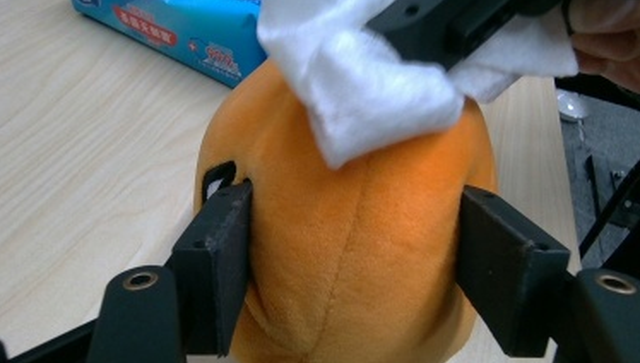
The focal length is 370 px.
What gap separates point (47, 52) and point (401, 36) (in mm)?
306

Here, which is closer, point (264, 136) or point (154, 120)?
point (264, 136)

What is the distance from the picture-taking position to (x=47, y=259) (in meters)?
0.18

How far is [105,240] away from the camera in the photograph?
186 millimetres

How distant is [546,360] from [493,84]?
5.84 inches

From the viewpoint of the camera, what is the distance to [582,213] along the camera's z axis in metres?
1.16

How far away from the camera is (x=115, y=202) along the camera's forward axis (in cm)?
20.1

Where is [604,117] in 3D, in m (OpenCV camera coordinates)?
(1.156, -0.260, 1.502)

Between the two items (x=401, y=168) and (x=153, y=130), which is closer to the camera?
(x=401, y=168)

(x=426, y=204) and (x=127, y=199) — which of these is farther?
(x=127, y=199)

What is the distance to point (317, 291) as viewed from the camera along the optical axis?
0.260 ft

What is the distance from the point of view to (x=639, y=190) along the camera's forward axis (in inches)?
46.06

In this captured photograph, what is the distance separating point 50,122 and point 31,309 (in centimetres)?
12.5

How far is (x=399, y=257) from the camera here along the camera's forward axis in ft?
0.26

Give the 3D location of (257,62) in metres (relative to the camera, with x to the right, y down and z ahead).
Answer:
(-0.041, -0.078, 0.244)

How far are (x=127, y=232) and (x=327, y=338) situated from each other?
151 mm

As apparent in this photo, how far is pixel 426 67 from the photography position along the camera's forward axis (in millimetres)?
79

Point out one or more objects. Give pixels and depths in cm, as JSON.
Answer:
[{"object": "toy", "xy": [358, 262], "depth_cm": 7.8}]
